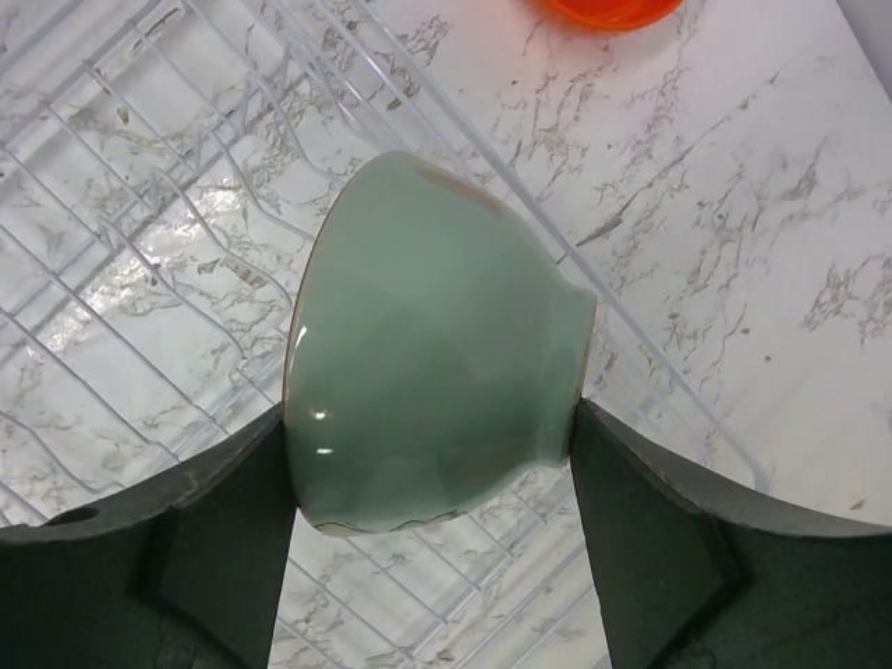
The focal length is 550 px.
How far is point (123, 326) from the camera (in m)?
0.309
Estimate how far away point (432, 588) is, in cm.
35.8
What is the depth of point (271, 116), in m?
0.308
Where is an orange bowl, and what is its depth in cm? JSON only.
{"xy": [600, 20], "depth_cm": 27.4}
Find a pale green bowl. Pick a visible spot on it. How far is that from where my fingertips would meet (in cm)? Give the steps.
Where the fingertips would meet: at (436, 412), depth ≈ 14.9 cm
Pale green bowl: at (438, 344), depth ≈ 12.5 cm
Forward = object depth - fingertip depth = 12.5 - 14.9 = -2.4 cm
Right of the fingertips ≈ 0.1 cm
Down from the fingertips ≈ -1.9 cm
Straight-line distance = √(forward² + right² + down²) = √((-2.4)² + 0.1² + (-1.9)²) = 3.1 cm
